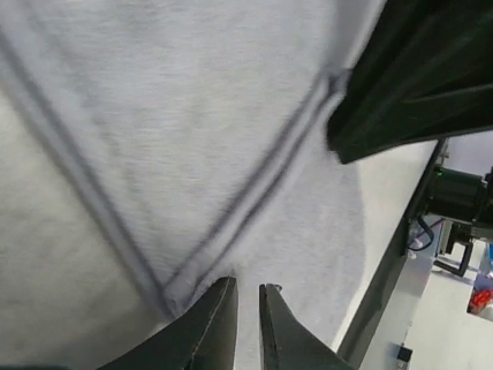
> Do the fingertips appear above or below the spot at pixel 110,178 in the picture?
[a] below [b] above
a
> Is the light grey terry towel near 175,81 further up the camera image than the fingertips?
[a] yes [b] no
a
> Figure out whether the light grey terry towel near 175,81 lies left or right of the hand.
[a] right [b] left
b
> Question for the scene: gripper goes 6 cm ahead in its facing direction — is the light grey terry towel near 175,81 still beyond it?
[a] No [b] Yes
a
